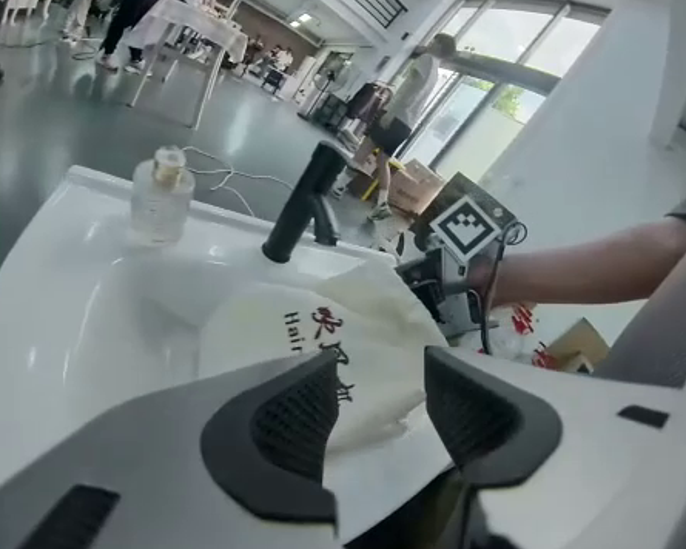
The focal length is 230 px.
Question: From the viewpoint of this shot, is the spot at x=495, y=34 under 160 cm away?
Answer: No.

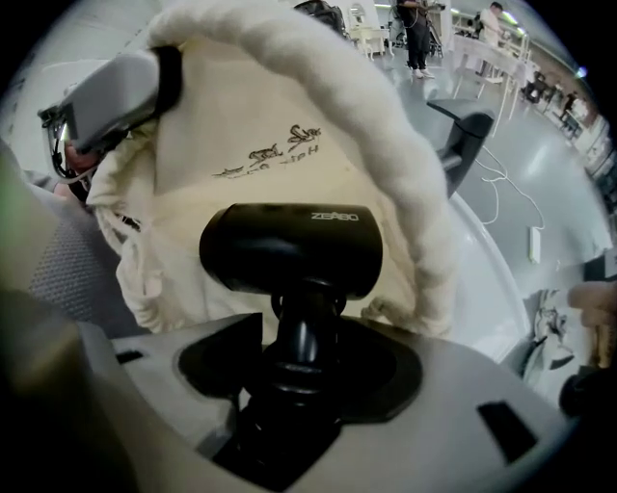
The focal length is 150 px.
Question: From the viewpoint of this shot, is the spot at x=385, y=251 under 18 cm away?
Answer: No.

